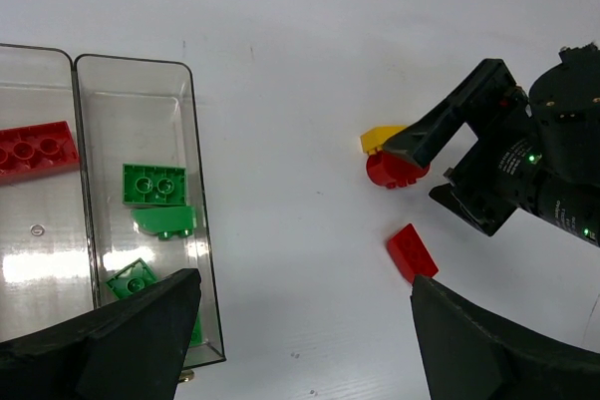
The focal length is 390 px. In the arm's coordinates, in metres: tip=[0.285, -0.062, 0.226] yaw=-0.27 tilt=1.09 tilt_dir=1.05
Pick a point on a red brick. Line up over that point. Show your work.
Red brick: pixel (35, 153)
Going straight down, the gripper lands at: (207, 289)
Error right in the picture ≈ -0.130 m
Error up in the picture ≈ 0.096 m
Picture right, in the arm's axes = (cos(yaw), sin(yaw)) = (cos(-0.27), sin(-0.27)) = (0.964, -0.267)
Picture up, in the arm's axes = (-sin(yaw), cos(yaw)) = (0.267, 0.964)
Move = error right · picture right + error up · picture up = -0.130 · (0.964, -0.267) + 0.096 · (0.267, 0.964) = (-0.100, 0.127) m
Goal = tip + move = (0.285, -0.062) + (-0.100, 0.127) = (0.185, 0.065) m
Distance to move = √((-0.100)² + 0.127²) = 0.162 m
Lined up before the move (within 0.02 m)? 0.162 ≥ 0.02, so no
